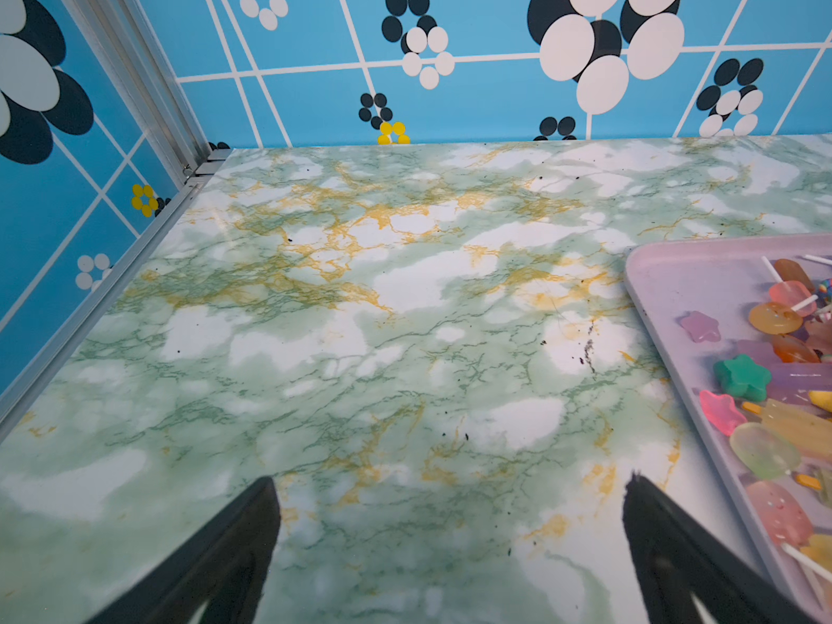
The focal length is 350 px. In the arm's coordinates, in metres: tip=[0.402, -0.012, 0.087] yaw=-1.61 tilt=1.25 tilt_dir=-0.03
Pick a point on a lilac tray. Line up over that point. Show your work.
Lilac tray: at (708, 275)
Spot straight below the gripper: (446, 559)
Offset right in the picture ≈ 0.185 m
Offset up in the picture ≈ 0.153 m
Picture right, in the arm's axes = (cos(yaw), sin(yaw)) = (cos(-1.61), sin(-1.61)) = (-0.039, -0.999)
Picture up, in the arm's axes = (-sin(yaw), cos(yaw)) = (0.999, -0.039)
Move = offset right × picture right + offset up × picture up = 0.185 × (-0.039, -0.999) + 0.153 × (0.999, -0.039) = (0.146, -0.191) m
New position = tip + move = (0.402, -0.012) + (0.146, -0.191) = (0.548, -0.203) m
Length of the move = √(0.146² + (-0.191)²) = 0.240 m
Lined up before the move (within 0.02 m)? 0.240 ≥ 0.02, so no
